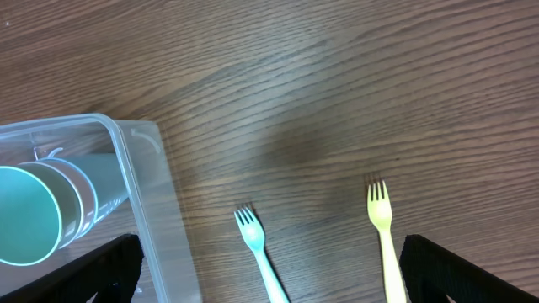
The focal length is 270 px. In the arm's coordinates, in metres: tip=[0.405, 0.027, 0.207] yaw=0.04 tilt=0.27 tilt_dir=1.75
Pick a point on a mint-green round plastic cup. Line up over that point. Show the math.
Mint-green round plastic cup: pixel (30, 217)
Spot straight below the gripper: (275, 151)
Gap right in the image ≈ -0.190 m
Gap up in the image ≈ -0.036 m
Image right, in the arm's axes = (cos(yaw), sin(yaw)) = (cos(0.04), sin(0.04)) = (0.999, 0.040)
Image up, in the arm's axes = (-sin(yaw), cos(yaw)) = (-0.040, 0.999)
Move = gap right × image right + gap up × image up = -0.190 × (0.999, 0.040) + (-0.036) × (-0.040, 0.999) = (-0.188, -0.044) m
New position = tip + move = (0.405, 0.027) + (-0.188, -0.044) = (0.217, -0.017) m
Distance to move = √((-0.188)² + (-0.044)²) = 0.193 m
Lined up before the move (within 0.02 m)? 0.193 ≥ 0.02, so no
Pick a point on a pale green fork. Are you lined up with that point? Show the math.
Pale green fork: pixel (379, 204)
Spot straight below the gripper: (275, 151)
Gap right in the image ≈ 0.116 m
Gap up in the image ≈ -0.057 m
Image right, in the arm's axes = (cos(yaw), sin(yaw)) = (cos(0.04), sin(0.04)) = (0.999, 0.040)
Image up, in the arm's axes = (-sin(yaw), cos(yaw)) = (-0.040, 0.999)
Move = gap right × image right + gap up × image up = 0.116 × (0.999, 0.040) + (-0.057) × (-0.040, 0.999) = (0.118, -0.052) m
New position = tip + move = (0.405, 0.027) + (0.118, -0.052) = (0.523, -0.025) m
Distance to move = √(0.118² + (-0.052)²) = 0.129 m
Lined up (within 0.02 m)? 0.129 ≥ 0.02, so no
